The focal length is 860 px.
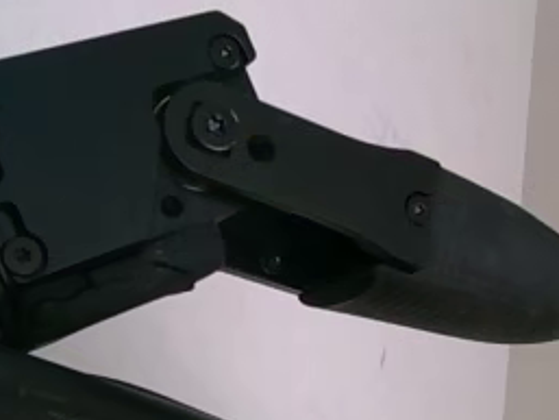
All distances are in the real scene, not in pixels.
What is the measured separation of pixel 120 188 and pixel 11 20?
173 mm

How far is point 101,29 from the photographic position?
0.871 feet

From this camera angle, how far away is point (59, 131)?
7.9 cm

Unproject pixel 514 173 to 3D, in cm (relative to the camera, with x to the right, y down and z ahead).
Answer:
(16.5, -2.6, 60.5)

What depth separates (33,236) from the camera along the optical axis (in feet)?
0.246

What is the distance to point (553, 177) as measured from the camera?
23.96 inches

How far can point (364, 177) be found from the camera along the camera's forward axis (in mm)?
93

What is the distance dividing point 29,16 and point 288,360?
17.3 cm

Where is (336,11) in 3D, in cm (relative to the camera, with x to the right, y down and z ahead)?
(2.6, -9.0, 39.5)

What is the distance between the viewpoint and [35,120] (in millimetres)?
78

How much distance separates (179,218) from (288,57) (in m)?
0.283

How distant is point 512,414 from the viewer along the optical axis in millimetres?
556

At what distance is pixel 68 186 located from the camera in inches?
3.06

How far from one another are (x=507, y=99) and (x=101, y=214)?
21.78 inches

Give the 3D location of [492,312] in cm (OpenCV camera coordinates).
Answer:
(2.6, 1.2, 10.4)

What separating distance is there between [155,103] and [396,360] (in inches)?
14.26

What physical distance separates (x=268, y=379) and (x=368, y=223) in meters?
0.249

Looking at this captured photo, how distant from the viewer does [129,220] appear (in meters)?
0.080
